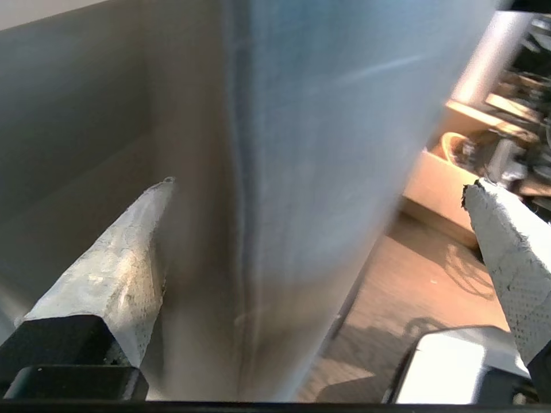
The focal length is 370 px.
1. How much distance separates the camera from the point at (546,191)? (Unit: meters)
0.776
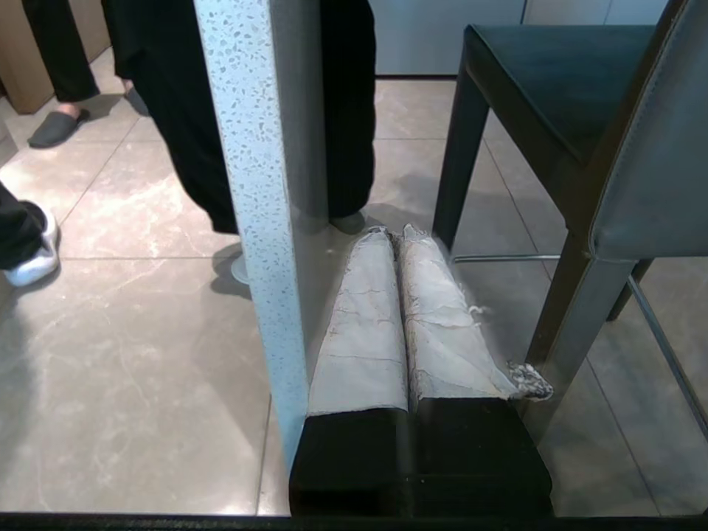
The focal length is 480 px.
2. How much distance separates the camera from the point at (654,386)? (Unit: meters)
0.871
